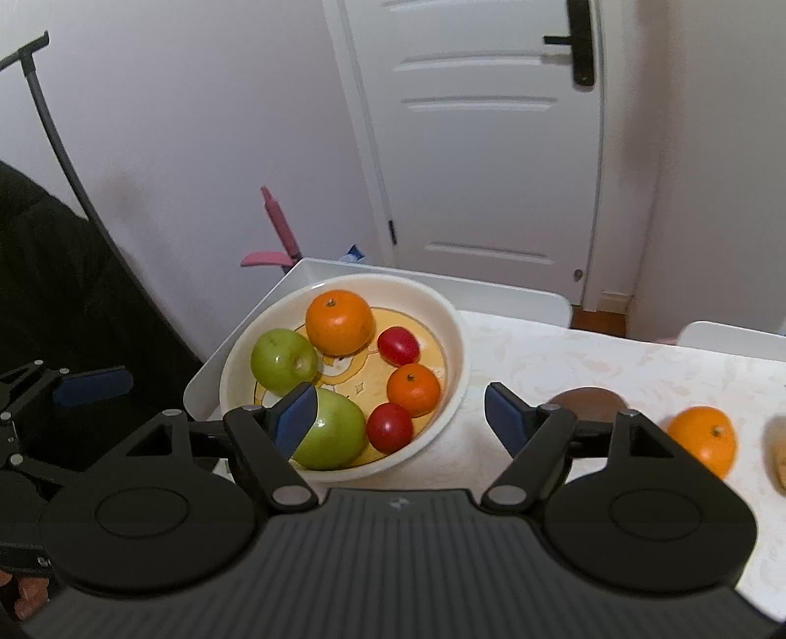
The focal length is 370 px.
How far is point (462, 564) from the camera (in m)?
0.041
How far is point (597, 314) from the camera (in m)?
1.278
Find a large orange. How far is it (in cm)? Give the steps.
Location: (339, 322)
Edge pixels: (305, 331), (373, 314)
Apparent size = sqrt((373 - 305)**2 + (331 - 314)**2) = 70 px
True size ~ 5.9 cm
Distance from the camera = focal length * true size / apparent size = 370 * 5.9 / 70 = 31.2 cm
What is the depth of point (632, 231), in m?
1.019
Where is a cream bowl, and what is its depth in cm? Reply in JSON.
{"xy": [454, 344], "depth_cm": 28.3}
